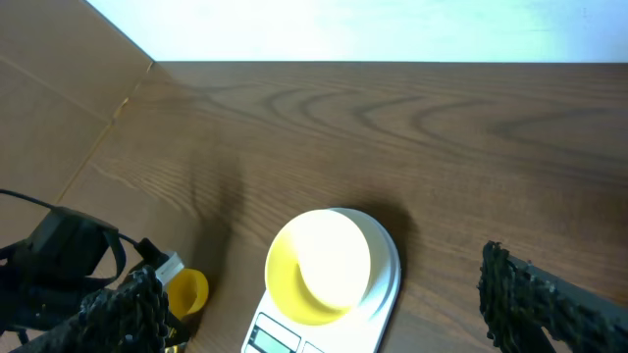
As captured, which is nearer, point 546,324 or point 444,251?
point 546,324

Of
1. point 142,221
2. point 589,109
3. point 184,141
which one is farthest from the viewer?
point 184,141

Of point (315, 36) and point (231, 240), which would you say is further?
point (315, 36)

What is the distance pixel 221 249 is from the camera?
50.0 cm

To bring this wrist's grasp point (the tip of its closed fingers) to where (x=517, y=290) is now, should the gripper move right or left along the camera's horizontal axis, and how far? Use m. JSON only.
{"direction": "right", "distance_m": 0.050}

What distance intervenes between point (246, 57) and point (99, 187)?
18.21 inches

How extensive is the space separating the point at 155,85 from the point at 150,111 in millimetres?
95

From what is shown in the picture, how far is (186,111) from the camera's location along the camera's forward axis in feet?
2.371

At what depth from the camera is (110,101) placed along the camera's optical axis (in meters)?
0.850

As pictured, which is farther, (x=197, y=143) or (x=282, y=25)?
(x=197, y=143)

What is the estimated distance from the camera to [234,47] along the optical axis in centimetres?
67.6

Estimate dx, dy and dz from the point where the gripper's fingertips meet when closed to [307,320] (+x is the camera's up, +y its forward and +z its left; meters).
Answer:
(-0.112, 0.225, 0.003)

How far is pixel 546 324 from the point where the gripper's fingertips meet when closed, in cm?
5.7

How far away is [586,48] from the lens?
365 mm

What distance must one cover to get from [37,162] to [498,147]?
3.127ft

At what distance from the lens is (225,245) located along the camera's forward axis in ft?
1.641

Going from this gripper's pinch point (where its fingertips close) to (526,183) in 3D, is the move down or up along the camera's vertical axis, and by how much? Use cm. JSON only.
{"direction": "up", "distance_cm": 2.5}

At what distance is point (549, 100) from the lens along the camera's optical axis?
377 millimetres

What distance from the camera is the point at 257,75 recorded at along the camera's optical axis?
0.662 meters

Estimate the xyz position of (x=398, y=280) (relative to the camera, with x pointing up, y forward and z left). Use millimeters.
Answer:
(-116, 348, -96)

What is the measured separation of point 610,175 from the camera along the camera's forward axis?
31.8 cm

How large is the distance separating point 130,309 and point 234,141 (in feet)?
1.761

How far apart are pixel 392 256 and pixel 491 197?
13.0cm

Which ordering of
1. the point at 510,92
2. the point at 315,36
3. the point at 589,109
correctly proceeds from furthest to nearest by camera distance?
the point at 315,36 → the point at 510,92 → the point at 589,109

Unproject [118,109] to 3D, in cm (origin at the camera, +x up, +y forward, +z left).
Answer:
(18.0, 86.8, 52.9)

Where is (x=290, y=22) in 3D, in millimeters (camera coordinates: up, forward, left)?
(255, 530, 33)

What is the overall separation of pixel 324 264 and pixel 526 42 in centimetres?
36.5
